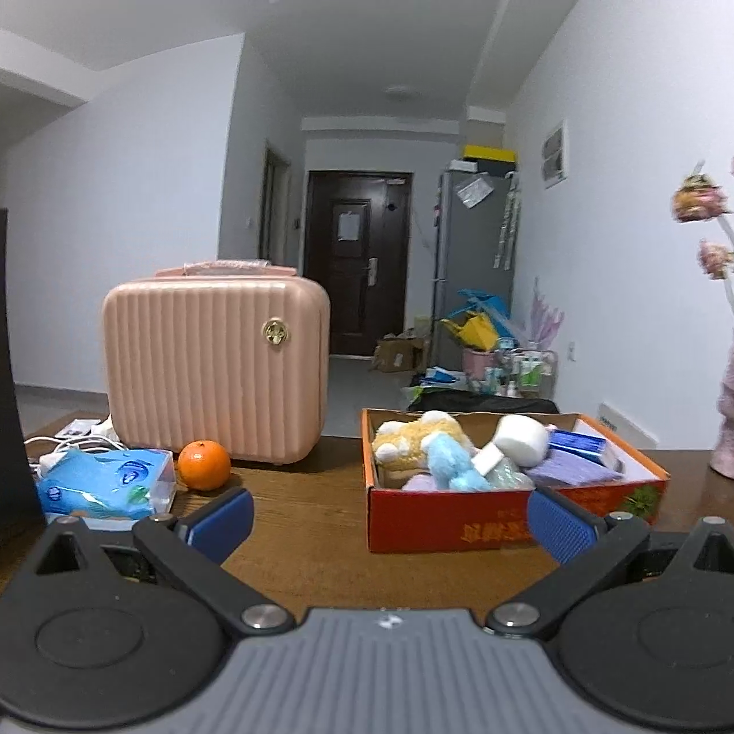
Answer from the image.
Q: Pushing it away from the image centre, which direction does the blue tissue pack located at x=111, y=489 go: right or left?
A: left
Q: If the blue tissue pack were turned to face toward the light blue plush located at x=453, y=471, which way would it face in the image, right or left?
A: right
